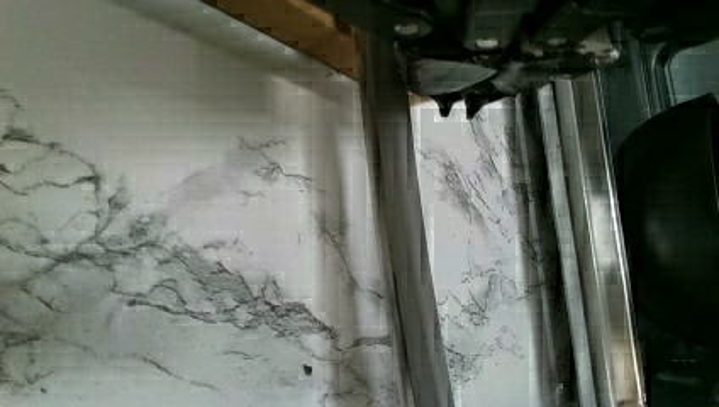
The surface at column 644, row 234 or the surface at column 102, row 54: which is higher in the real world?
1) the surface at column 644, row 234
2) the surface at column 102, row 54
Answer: 1) the surface at column 644, row 234
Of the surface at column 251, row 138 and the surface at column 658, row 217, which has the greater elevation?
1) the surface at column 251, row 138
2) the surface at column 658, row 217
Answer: 2) the surface at column 658, row 217
